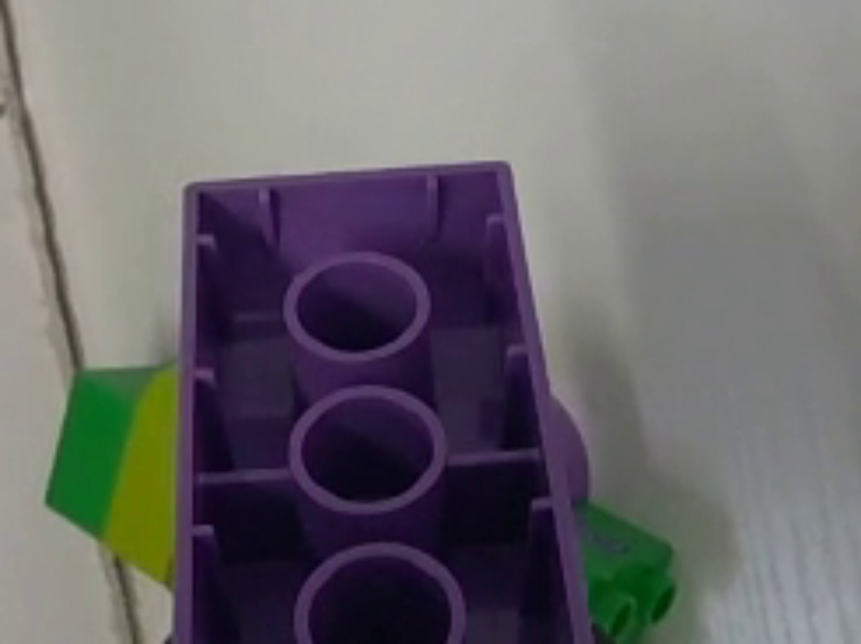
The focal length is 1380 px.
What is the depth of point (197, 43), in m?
0.30
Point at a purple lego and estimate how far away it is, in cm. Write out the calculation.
Pixel: (379, 596)
Endpoints: (181, 507), (565, 478)
Size in the image = √((565 − 181)² + (507 − 478)²) = 385 px
Actual size ≈ 3.2 cm
Distance from the camera = focal length × actual size / size in the image = 1380 × 3.2 / 385 = 11.5 cm
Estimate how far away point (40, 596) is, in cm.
33.9
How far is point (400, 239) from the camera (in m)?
0.13
